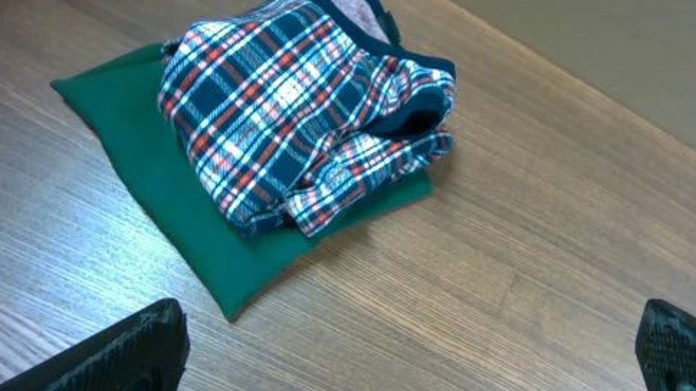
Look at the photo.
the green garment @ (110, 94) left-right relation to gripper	Left.
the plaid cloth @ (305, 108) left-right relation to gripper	Left.
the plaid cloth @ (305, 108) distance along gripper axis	10.1 inches.
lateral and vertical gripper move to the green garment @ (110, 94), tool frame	Left by 9.9 inches, down by 1.9 inches.
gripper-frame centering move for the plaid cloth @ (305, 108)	Left by 3.2 inches, down by 1.9 inches.
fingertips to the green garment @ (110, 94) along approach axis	11.5 inches.
